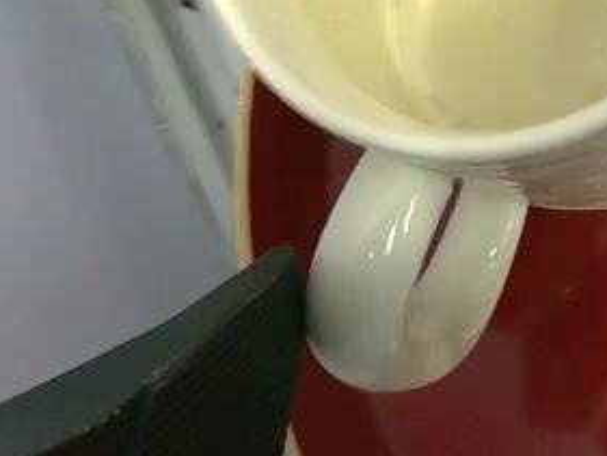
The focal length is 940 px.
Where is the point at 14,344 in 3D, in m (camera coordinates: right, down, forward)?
(-0.057, 0.023, 0.210)

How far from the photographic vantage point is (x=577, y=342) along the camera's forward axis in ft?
0.664

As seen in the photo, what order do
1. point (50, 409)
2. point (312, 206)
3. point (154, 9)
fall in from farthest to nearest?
point (154, 9) → point (312, 206) → point (50, 409)

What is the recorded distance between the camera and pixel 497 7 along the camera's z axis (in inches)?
5.83

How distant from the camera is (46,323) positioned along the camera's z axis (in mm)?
221

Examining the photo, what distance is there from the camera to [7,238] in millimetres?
223

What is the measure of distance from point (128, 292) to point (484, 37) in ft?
0.437

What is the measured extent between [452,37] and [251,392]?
0.215ft

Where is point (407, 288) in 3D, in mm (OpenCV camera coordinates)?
(15, 9, 137)

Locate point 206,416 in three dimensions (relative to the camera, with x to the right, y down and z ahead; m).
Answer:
(-0.009, 0.020, 0.105)

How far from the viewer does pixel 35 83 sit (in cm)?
26.0

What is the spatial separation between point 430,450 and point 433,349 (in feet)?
0.268

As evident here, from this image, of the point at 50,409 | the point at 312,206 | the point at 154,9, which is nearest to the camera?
the point at 50,409

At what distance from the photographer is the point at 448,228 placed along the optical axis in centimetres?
14.0

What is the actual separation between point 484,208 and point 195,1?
15.7 centimetres

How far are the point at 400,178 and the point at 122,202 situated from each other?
14.3 centimetres

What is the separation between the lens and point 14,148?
23.9 centimetres

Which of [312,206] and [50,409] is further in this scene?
[312,206]

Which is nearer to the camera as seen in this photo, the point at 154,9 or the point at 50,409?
the point at 50,409

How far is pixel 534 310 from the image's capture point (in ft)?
0.680

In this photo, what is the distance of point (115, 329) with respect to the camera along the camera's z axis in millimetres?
240
